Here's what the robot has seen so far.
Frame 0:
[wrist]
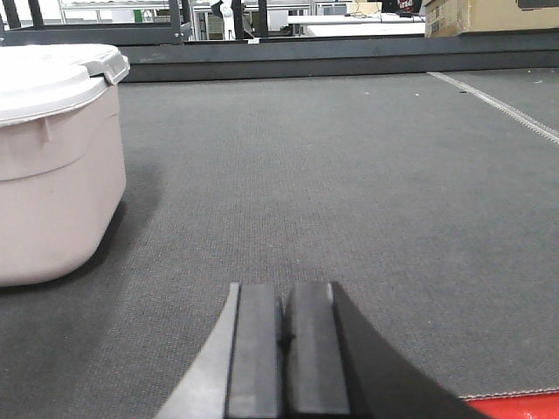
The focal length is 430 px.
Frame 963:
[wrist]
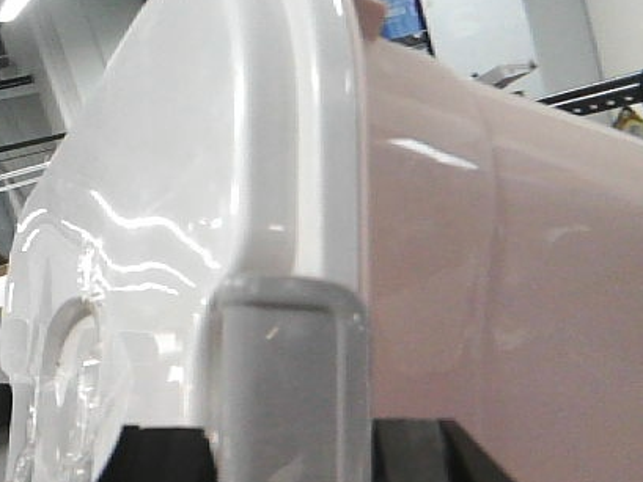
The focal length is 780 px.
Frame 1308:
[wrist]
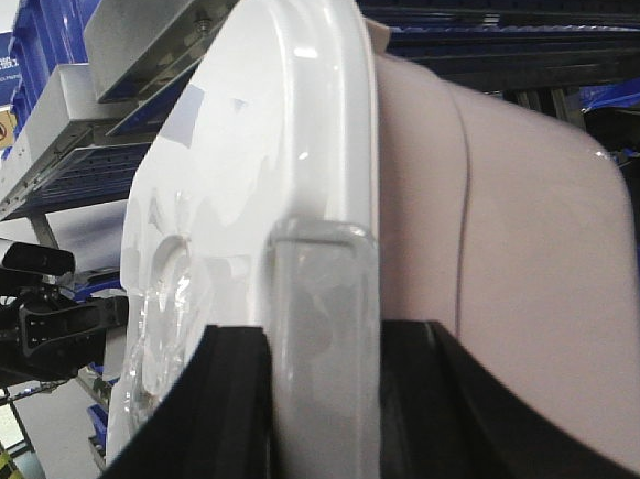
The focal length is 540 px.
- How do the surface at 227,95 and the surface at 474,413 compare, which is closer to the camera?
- the surface at 474,413
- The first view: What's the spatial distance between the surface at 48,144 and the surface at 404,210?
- about 12.4 inches
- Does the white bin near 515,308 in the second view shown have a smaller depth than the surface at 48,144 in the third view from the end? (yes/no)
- yes
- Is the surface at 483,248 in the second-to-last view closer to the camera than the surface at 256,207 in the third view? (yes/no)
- no
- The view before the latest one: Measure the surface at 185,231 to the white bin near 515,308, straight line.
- about 3.2 inches
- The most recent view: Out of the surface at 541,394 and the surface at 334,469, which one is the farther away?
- the surface at 541,394
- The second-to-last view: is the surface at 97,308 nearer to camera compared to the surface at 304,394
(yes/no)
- no
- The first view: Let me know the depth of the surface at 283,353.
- about 3.5 inches
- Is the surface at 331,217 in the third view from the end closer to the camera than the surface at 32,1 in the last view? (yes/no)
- yes
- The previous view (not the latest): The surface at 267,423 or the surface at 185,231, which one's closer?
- the surface at 267,423
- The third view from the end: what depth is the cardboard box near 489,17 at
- about 39.7 inches
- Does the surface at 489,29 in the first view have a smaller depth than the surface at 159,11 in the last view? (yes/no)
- no
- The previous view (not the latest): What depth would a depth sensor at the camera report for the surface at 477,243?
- about 6.9 inches
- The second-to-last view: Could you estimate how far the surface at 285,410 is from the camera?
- about 4.0 inches
